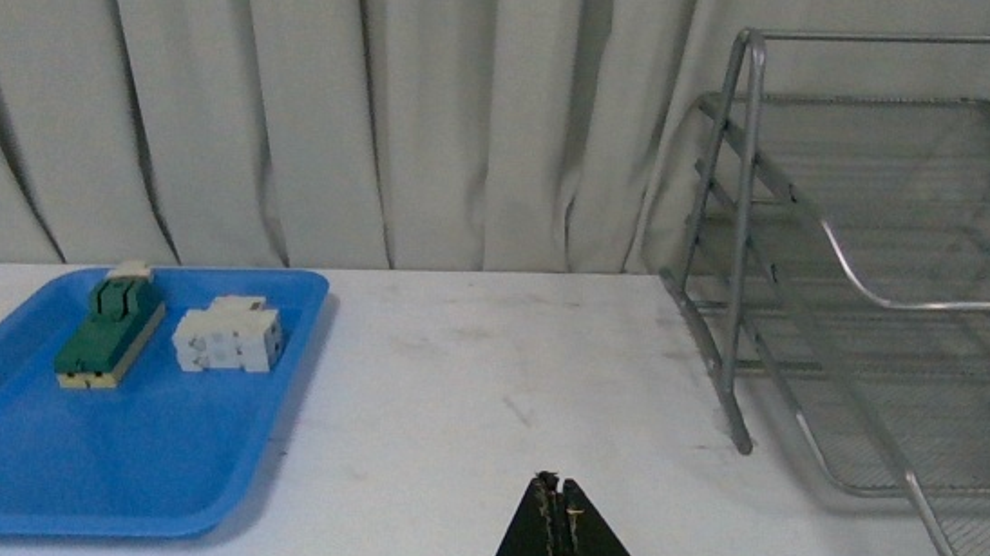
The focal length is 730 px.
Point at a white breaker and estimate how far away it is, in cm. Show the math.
Location: (227, 334)
Endpoints: (174, 334), (281, 334)
Size in pixels = 281 - 174 = 107 px
Actual size ~ 8.3 cm
Distance = focal length * actual size / size in pixels = 730 * 8.3 / 107 = 56.6 cm
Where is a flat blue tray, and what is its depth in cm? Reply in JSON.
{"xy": [8, 460], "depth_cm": 50.1}
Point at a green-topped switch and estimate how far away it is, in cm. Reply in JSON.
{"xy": [111, 326], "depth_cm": 59.4}
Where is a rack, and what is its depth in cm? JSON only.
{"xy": [840, 261], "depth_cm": 39.4}
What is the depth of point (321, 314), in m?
0.68
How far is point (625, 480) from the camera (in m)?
0.49
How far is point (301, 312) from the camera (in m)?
0.66
